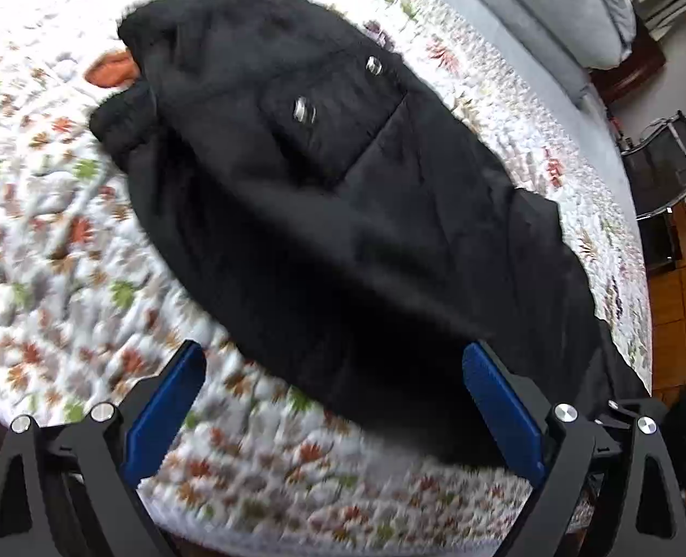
Any idea how far point 185,321 is from the black pants at 332,203 in cm? 8.8
Camera distance of the black pants at 332,203 in cm? 15.1
distance from point 324,246 to point 103,26 in cm? 21.2
